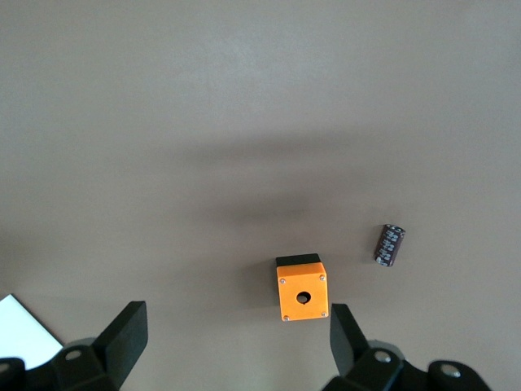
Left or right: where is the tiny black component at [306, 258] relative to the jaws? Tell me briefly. Right!
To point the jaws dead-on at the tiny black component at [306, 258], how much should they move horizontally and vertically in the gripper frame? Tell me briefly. It's 3.3 inches right and 3.1 inches down.
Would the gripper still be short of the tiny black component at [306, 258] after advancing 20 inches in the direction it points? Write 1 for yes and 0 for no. 0
